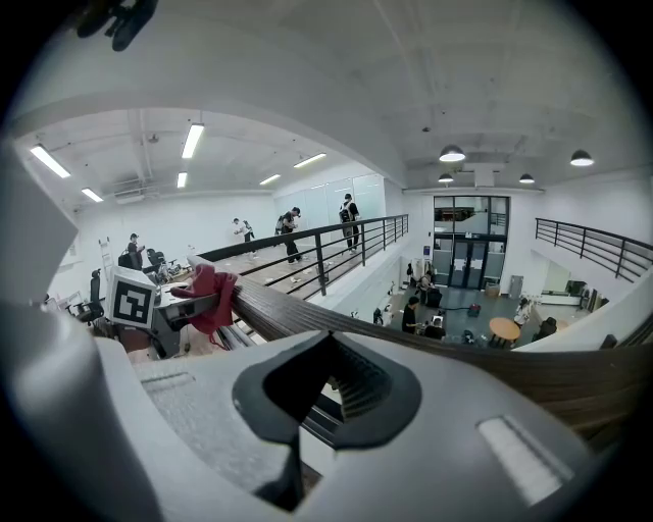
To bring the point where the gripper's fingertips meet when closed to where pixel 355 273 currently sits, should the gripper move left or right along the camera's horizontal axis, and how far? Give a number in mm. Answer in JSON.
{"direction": "right", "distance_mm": 402}

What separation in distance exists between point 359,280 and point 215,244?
599.9cm

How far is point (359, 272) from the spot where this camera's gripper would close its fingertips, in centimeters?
259.3

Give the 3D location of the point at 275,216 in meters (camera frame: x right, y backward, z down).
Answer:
(-2.792, -7.218, -1.995)

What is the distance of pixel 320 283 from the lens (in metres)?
1.959

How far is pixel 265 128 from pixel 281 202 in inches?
147.51

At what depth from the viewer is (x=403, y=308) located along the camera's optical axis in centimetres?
561.3

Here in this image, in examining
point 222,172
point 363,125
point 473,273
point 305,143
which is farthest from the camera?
point 473,273

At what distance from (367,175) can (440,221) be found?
4286 mm

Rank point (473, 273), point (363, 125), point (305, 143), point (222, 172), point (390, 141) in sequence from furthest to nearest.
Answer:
point (473, 273), point (222, 172), point (305, 143), point (390, 141), point (363, 125)

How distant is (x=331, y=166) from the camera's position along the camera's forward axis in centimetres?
494.1

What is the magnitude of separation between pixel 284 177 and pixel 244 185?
1.730m

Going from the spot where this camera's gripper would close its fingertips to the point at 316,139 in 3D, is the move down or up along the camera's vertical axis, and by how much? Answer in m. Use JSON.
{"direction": "up", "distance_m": 1.538}

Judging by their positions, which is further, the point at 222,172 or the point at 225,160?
the point at 222,172

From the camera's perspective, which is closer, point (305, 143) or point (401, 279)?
point (305, 143)

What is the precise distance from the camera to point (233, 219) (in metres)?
5.751

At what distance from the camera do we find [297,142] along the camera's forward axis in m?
4.050

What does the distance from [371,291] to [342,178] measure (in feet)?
12.305

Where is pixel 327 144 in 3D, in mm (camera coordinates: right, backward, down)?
(-76, -1838, -1549)

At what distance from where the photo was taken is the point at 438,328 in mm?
3197

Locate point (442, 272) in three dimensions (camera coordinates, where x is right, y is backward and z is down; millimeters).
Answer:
(5317, -6532, 768)

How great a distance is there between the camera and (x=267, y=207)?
22.757 feet

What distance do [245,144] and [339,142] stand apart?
11.752 ft

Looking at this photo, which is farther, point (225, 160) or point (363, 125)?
point (225, 160)

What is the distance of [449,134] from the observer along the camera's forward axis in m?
3.046

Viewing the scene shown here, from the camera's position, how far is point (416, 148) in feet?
13.563

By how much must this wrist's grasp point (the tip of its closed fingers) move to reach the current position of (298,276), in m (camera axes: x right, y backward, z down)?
(-0.668, -2.886, 0.342)
